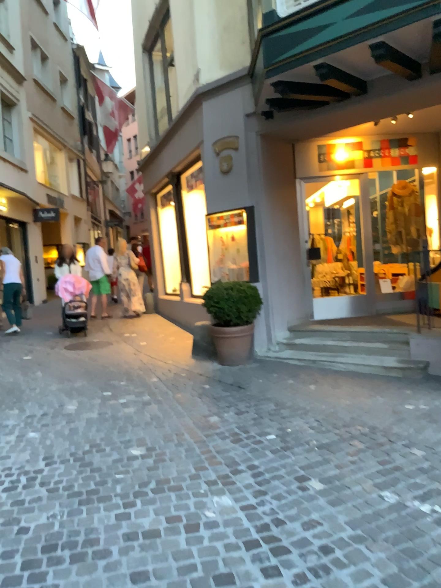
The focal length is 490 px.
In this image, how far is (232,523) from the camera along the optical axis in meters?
2.44

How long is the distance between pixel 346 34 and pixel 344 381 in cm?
323

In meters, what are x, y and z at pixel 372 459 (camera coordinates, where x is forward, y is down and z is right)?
(3.09, 1.08, 0.96)

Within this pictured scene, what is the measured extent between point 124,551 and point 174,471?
824mm

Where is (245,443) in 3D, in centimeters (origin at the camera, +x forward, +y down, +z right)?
(345, 109, 18)

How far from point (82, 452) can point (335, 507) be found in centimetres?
177

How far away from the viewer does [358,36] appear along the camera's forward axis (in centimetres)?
421

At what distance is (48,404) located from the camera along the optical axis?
14.9ft

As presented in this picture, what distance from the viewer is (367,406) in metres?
4.11

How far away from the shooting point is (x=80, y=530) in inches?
96.3

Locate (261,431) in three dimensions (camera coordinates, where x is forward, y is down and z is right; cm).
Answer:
(365, 107, 31)

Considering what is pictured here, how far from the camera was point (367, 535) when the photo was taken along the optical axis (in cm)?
229

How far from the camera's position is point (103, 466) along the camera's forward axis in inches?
125

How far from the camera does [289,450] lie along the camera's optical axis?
329 centimetres

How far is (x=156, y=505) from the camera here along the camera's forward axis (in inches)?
104
